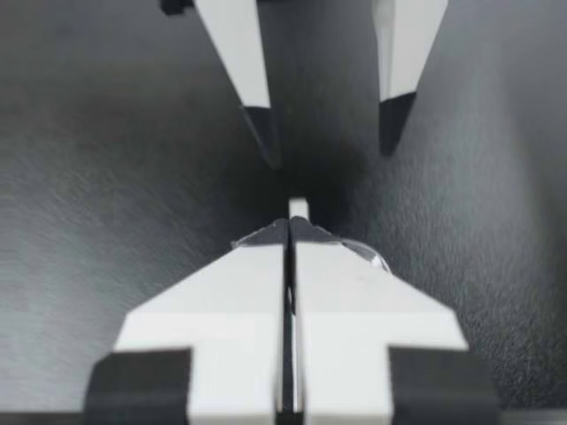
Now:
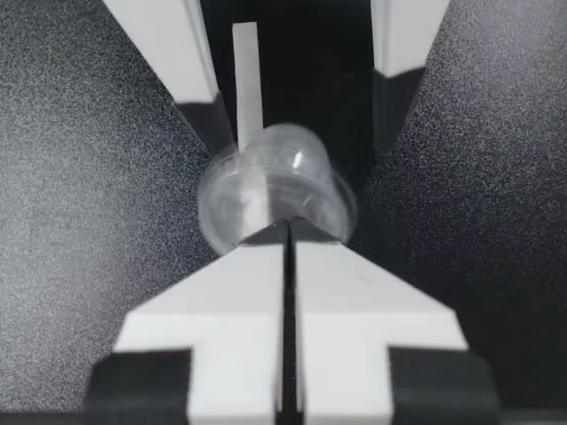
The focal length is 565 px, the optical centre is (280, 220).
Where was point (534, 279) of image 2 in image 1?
[509, 376]
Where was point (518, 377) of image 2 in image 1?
out of view
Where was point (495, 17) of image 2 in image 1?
[472, 197]
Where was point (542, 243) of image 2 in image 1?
[513, 350]
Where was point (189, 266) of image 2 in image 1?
hidden
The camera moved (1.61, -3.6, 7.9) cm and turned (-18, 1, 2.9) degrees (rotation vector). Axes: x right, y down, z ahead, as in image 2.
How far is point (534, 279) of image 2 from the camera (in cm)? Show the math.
In image 1: (509, 376)
Lens distortion: small
Without the rotation = (509, 376) rotated by (18, -1, -2.9) degrees = (493, 183)
Disparity in y = 183 − 279 = -96 px
Pixels from centre = 183 − 220 = -37 px
Depth = (focal length × move down − pixels from centre × move ahead) / disparity = (565 × (-3.6) − (-37) × 7.9) / (-96) = (-2034 − (-292.3)) / (-96) = -1741.7 / (-96) = 18.1 cm
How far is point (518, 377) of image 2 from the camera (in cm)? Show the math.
In image 1: out of view, so can't triangulate
Depth ≈ 18.0 cm
